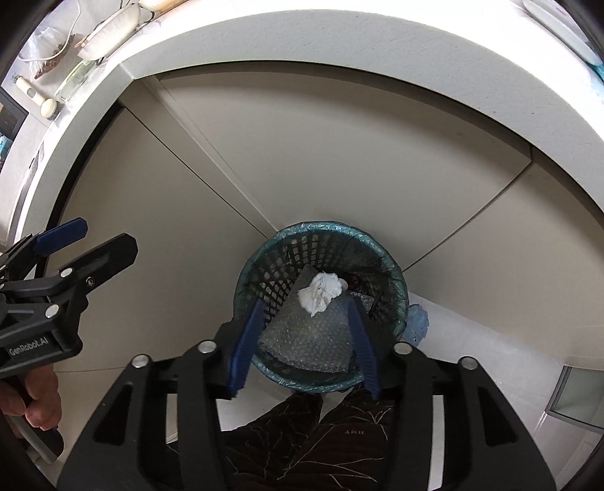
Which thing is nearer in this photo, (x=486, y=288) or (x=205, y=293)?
(x=486, y=288)

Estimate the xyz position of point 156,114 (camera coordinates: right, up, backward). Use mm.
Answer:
(-224, 196, -252)

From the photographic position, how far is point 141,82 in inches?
7.70

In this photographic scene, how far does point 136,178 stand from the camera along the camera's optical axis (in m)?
0.273

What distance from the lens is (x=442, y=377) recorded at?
2.47 inches

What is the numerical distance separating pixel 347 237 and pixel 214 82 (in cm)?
29.8

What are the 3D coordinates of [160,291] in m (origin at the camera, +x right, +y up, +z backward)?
(-0.309, -0.094, -0.413)

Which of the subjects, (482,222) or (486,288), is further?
(486,288)

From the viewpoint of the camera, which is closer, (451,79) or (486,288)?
(451,79)

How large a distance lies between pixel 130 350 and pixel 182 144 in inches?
17.29

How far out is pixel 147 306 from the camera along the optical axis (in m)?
0.389

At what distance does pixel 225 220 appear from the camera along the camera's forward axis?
1.771ft

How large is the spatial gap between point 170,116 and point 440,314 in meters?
0.954

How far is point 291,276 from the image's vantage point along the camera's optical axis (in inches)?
19.45

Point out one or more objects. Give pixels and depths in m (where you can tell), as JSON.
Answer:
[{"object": "crumpled white tissue", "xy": [321, 292], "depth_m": 0.445}, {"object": "black mesh trash bin", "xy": [298, 249]}]

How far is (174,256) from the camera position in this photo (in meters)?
0.421

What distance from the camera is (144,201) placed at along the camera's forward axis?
12.01 inches

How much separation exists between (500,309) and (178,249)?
0.716m
